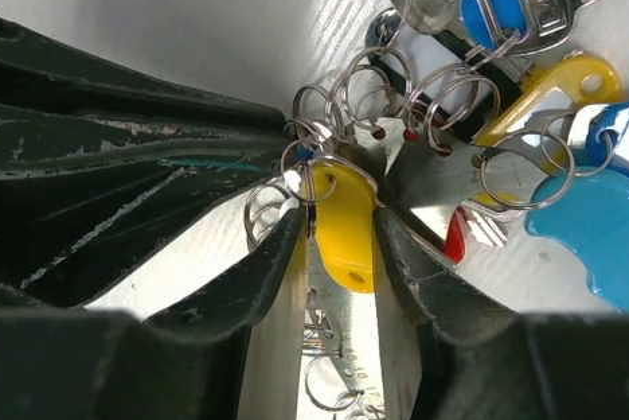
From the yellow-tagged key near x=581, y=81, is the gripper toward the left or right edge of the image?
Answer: Left.
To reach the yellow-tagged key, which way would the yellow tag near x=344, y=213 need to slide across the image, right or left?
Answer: Right.
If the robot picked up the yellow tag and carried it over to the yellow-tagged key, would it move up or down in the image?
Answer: Up.
